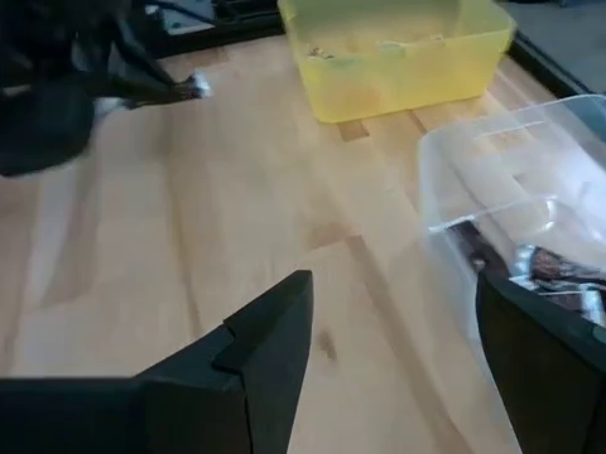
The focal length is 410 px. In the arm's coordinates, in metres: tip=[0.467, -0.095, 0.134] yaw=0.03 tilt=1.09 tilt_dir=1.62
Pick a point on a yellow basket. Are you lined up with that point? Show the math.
Yellow basket: at (394, 56)
Going straight down, the gripper lands at: (394, 436)
Gap right in the image ≈ 0.011 m
Gap up in the image ≈ 0.259 m
Image right, in the arm's axes = (cos(yaw), sin(yaw)) = (cos(0.03), sin(0.03)) = (1.000, 0.030)
Image up, in the arm's axes = (-sin(yaw), cos(yaw)) = (-0.030, 1.000)
Move = gap right · image right + gap up · image up = 0.011 · (1.000, 0.030) + 0.259 · (-0.030, 1.000) = (0.003, 0.259) m
Goal = tip + move = (0.467, -0.095) + (0.003, 0.259) = (0.470, 0.164) m
Distance to move = √(0.003² + 0.259²) = 0.259 m
Lined up (within 0.02 m)? 0.259 ≥ 0.02, so no
